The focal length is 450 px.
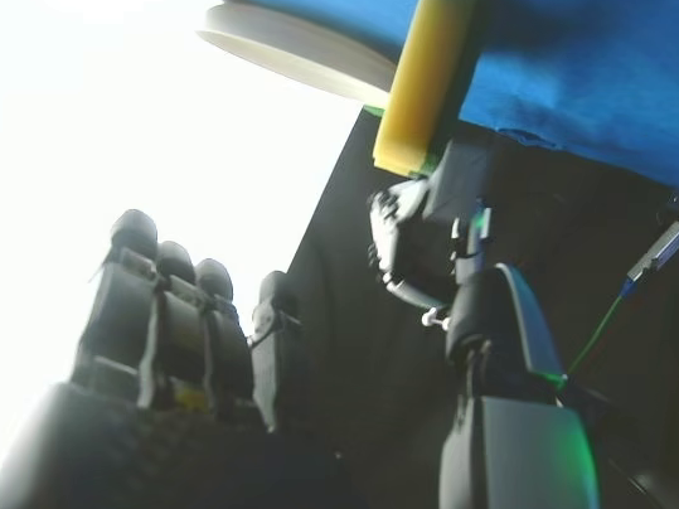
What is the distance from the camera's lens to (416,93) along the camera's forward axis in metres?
0.166

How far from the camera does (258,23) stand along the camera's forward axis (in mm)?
247

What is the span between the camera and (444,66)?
0.535 feet

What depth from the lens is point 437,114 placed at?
16.7cm

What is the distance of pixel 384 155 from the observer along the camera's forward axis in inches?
6.94

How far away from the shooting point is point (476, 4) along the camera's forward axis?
0.512ft

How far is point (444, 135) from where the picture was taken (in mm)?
175
